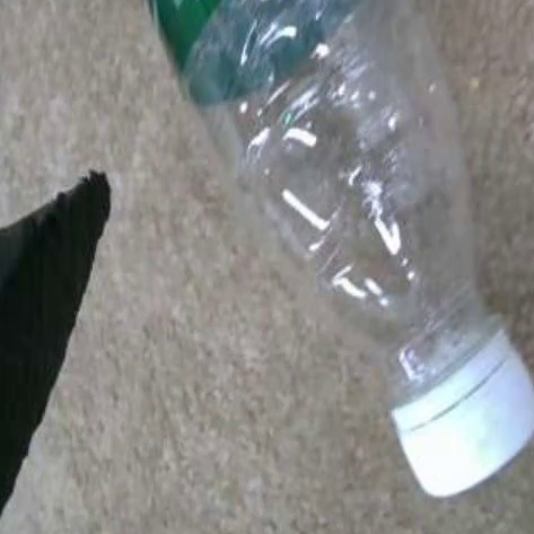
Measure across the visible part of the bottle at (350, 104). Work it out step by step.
Actual size: about 5.2 cm
Edges: (228, 156), (439, 67)
Apparent size = sqrt((439 - 228)^2 + (156 - 67)^2) = 229 px
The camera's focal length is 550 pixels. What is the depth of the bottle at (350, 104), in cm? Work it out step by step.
Depth = focal length * actual size / apparent size = 550 * 5.2 / 229 = 12.5 cm
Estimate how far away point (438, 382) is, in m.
0.121
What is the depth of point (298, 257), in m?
0.129
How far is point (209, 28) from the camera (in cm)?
12.9
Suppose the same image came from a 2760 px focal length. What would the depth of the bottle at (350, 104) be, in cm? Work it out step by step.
Depth = focal length * actual size / apparent size = 2760 * 5.2 / 229 = 62.7 cm
